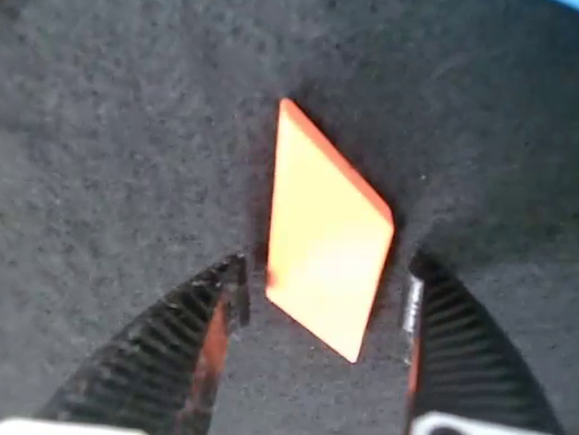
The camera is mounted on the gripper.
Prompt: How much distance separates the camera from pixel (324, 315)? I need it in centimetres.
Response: 13.5 centimetres

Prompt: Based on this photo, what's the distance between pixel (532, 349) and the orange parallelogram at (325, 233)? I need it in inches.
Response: 2.9 inches

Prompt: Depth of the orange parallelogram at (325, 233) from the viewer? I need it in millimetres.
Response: 116 millimetres

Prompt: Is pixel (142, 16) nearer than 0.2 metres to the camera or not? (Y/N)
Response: Y

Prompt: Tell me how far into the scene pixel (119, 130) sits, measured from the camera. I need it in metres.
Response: 0.108 metres

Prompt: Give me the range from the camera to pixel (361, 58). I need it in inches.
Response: 3.7 inches

